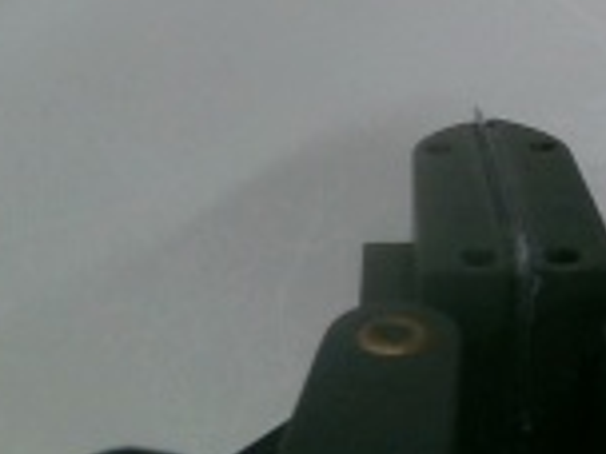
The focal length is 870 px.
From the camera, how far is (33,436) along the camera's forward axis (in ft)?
0.383

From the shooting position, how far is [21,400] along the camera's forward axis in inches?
4.65

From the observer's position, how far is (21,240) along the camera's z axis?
0.410 feet

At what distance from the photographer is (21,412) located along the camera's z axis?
11.8cm

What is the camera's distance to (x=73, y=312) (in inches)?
4.81

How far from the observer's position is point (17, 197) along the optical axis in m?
0.127
